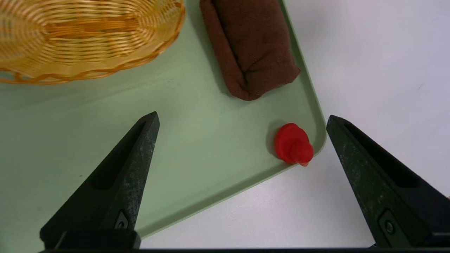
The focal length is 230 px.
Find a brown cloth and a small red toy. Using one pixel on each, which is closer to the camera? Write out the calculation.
Brown cloth: pixel (246, 25), depth ≈ 22.6 cm
Small red toy: pixel (294, 150), depth ≈ 26.5 cm
Compare the depths: 22.6 < 26.5
Answer: brown cloth
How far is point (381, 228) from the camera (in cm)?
8.0
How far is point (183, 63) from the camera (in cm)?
26.6
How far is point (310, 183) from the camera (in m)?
0.307
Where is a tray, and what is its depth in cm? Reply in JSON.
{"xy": [68, 120], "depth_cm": 23.5}
